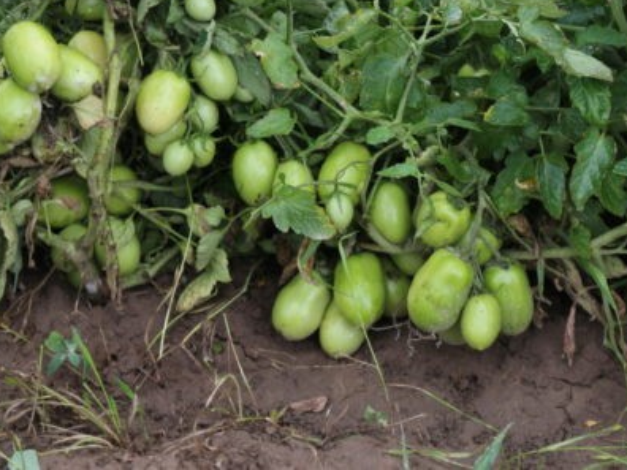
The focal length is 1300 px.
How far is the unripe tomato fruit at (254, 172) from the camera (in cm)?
208.0
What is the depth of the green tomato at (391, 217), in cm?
206.6
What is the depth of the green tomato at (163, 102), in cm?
202.1
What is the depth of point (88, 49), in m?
2.090
